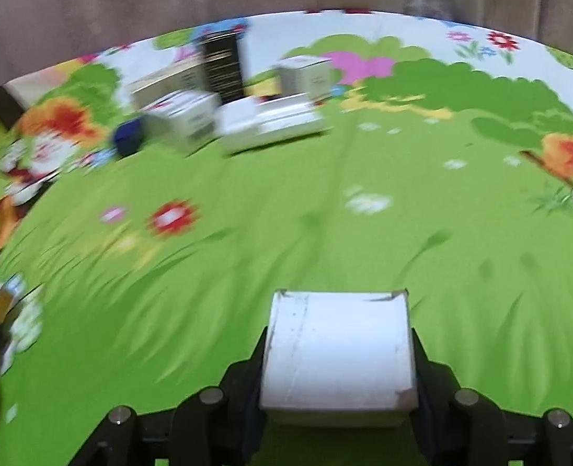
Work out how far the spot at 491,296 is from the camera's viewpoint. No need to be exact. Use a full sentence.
The distance from the camera to the spot at 491,296 is 12 centimetres.
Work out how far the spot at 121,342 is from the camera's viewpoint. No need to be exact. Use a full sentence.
The distance from the camera to the spot at 121,342 is 14 centimetres.
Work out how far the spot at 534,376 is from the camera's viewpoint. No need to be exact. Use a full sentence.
The distance from the camera to the spot at 534,376 is 9 centimetres.
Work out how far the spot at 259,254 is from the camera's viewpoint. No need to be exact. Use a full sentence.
The distance from the camera to the spot at 259,254 is 17 centimetres.
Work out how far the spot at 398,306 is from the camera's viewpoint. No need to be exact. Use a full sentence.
The distance from the camera to the spot at 398,306 is 9 centimetres.
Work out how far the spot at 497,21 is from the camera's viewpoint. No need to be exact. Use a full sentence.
The distance from the camera to the spot at 497,21 is 29 centimetres.
